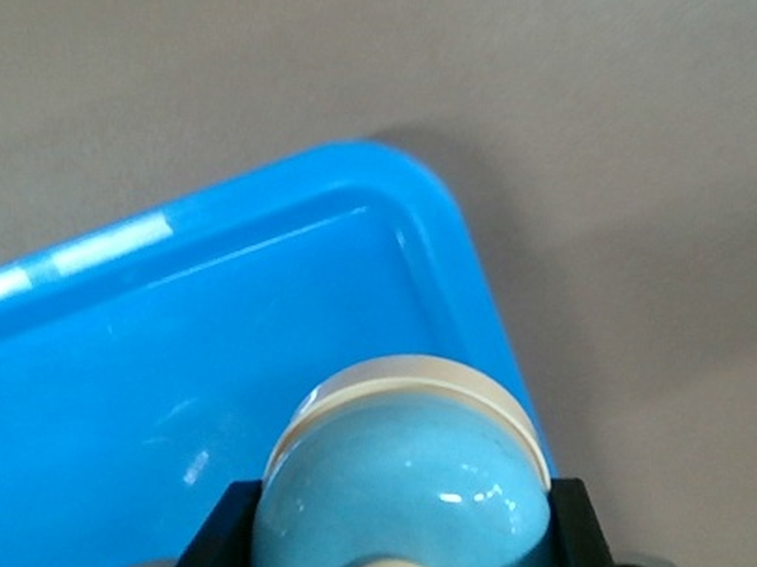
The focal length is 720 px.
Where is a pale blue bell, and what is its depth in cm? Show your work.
Pixel: (404, 541)
Edge pixels: (255, 523), (549, 523)
Size in the image = 549 − 255 = 294 px
Physical size ≈ 5.3 cm
Distance from the camera = focal length × physical size ÷ size in the image = 720 × 5.3 ÷ 294 = 13.0 cm
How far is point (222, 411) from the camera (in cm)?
26.4
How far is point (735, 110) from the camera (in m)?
0.246
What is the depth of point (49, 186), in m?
0.254
